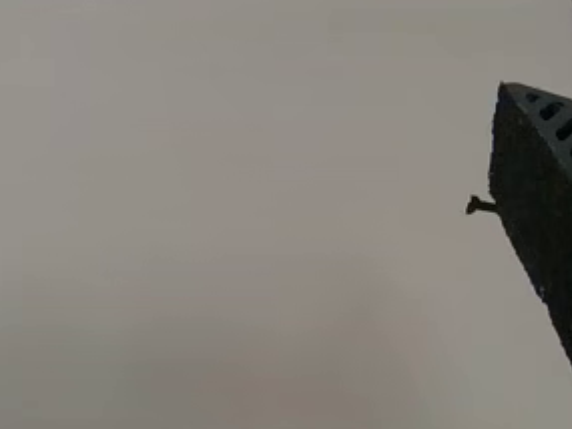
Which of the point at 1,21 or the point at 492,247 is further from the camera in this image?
the point at 1,21

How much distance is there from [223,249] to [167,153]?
3.11 inches

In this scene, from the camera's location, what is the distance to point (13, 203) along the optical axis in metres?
0.401

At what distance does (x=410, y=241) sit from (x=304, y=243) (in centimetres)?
4.8

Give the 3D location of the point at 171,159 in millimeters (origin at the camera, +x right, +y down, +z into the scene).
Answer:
(-60, -30, 416)

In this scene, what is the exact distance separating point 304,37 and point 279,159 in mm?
118

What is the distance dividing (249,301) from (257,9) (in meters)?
0.249

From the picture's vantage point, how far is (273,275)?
35.4cm

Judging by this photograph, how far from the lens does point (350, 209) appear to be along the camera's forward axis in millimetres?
380

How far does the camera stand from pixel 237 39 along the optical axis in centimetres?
49.6

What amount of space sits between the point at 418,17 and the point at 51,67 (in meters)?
0.237

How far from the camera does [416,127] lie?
0.419 metres

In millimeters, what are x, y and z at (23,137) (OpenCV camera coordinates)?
(-148, -44, 440)

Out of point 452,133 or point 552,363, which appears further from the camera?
point 452,133

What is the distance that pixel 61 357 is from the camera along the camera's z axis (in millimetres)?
332

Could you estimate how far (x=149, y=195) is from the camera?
39.8 centimetres

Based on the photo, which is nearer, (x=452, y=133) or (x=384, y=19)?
(x=452, y=133)

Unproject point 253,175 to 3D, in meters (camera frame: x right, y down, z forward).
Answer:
(-0.016, -0.021, 0.402)

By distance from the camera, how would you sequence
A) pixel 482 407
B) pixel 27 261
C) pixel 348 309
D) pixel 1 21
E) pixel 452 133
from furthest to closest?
pixel 1 21
pixel 452 133
pixel 27 261
pixel 348 309
pixel 482 407

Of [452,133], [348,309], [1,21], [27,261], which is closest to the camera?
[348,309]

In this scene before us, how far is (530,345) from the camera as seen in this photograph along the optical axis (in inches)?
12.56

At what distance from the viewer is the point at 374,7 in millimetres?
512

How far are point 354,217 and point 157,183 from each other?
103 millimetres
